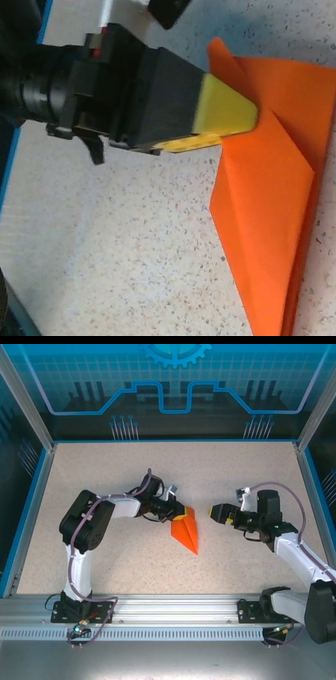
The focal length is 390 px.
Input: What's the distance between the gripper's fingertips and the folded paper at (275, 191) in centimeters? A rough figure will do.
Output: 14 cm.
